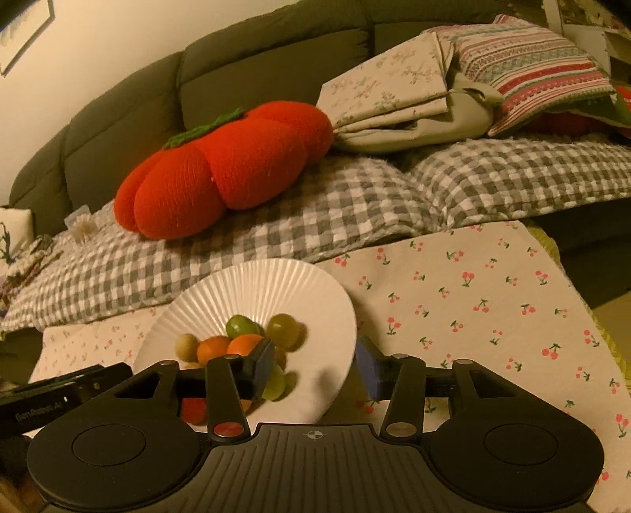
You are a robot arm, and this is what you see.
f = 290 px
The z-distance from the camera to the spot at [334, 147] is 48.1 cm.
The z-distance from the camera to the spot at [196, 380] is 8.3 cm.
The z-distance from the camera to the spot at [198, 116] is 73.0 cm.
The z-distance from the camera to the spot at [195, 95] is 70.8 cm.
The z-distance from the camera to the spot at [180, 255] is 36.3 cm.
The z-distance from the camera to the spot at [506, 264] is 24.5 cm.
